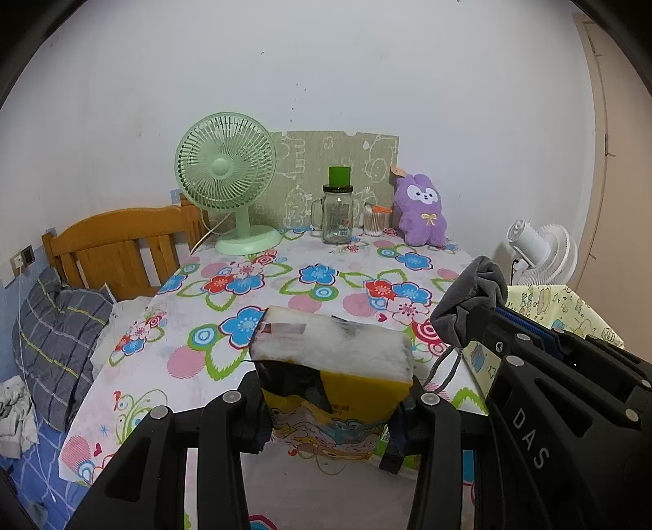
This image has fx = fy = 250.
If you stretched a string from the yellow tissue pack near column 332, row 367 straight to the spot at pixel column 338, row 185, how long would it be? 55.1 cm
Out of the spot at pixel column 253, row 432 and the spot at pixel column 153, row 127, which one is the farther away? the spot at pixel column 153, row 127
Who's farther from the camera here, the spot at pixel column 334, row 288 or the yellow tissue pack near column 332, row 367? the spot at pixel column 334, row 288
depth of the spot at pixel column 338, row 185 55.4 cm
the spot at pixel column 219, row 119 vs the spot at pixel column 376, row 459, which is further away the spot at pixel column 219, row 119
